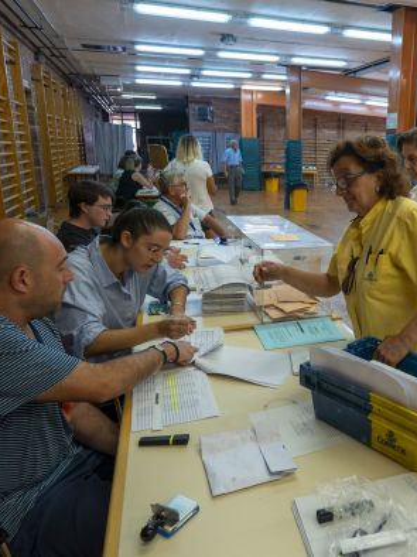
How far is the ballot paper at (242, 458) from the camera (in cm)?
104.4
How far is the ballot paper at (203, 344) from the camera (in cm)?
169.1
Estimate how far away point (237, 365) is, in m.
1.497
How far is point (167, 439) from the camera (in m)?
1.124
